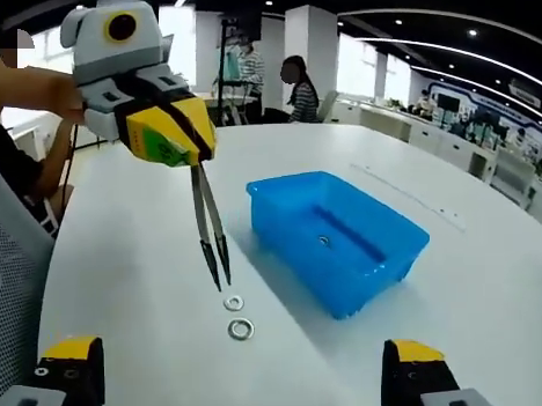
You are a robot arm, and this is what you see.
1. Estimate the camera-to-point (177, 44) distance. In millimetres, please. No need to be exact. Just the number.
3422
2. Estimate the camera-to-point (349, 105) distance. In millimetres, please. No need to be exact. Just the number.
3108
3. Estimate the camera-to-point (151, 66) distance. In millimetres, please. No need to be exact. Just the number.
170
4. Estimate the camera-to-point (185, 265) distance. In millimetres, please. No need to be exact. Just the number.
217
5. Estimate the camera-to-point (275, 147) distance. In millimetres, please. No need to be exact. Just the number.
605
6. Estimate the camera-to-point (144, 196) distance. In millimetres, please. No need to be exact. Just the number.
336
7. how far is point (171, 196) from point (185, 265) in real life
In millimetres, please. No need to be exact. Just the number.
156
